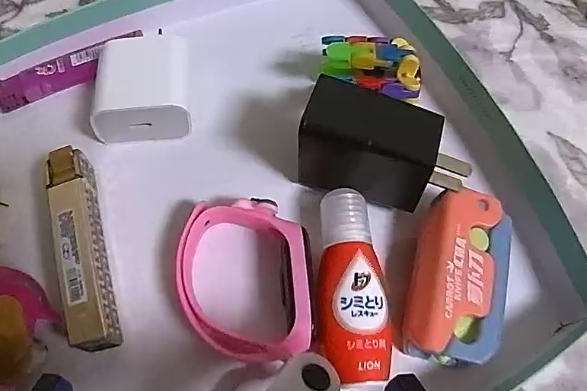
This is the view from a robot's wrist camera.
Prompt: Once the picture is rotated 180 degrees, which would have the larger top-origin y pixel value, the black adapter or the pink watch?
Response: the black adapter

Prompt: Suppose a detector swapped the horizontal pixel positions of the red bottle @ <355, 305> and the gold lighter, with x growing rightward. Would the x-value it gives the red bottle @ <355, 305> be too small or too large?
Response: too small

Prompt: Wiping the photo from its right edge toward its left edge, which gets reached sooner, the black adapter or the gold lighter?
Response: the black adapter

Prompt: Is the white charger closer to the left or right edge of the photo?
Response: left

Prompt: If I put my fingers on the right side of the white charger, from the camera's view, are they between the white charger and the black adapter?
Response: yes

